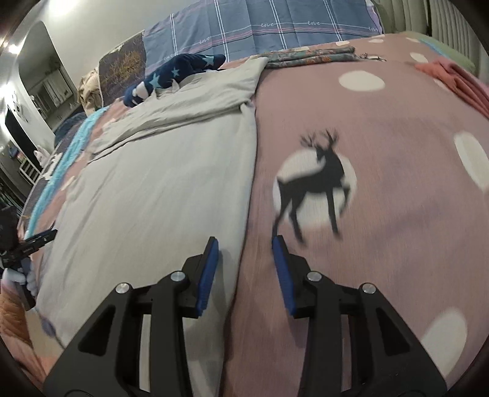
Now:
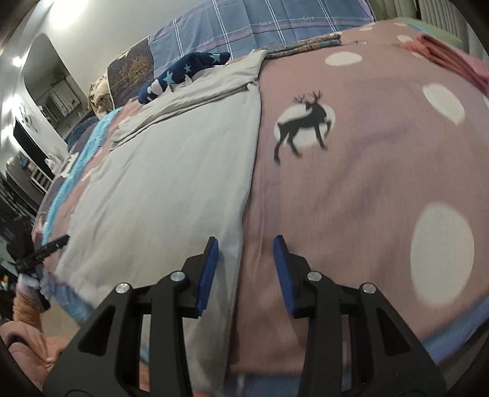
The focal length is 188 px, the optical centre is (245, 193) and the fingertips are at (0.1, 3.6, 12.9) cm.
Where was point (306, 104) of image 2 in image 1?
[317, 150]
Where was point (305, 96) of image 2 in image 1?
[316, 135]
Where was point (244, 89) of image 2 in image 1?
[237, 111]
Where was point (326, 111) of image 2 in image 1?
[343, 168]
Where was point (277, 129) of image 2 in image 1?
[277, 189]
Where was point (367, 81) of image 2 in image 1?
[394, 120]
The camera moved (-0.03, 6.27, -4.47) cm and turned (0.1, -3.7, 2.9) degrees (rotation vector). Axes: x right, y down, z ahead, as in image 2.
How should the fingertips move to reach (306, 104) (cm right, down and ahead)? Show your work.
Match in image 1: (317, 150)
Lens distortion: too large to triangulate
Depth by eye ≈ 19.4 cm
Right of the camera ≈ 7.2 cm
Down from the camera ≈ -10.4 cm
Offset = (right, down, depth) - fingertips = (7.2, -10.4, 19.4) - (0.1, 3.6, 12.9) = (7.1, -14.0, 6.5) cm
Would the fingertips close on that exact spot? no
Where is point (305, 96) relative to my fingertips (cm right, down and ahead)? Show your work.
Match in image 1: (316, 135)
Lens distortion: too large to triangulate
Depth by eye ≈ 20.3 cm
Right of the camera ≈ 7.5 cm
Down from the camera ≈ -12.2 cm
Offset = (right, down, depth) - fingertips = (7.5, -12.2, 20.3) - (0.1, 3.6, 12.9) = (7.4, -15.8, 7.4) cm
Would the fingertips close on that exact spot? no
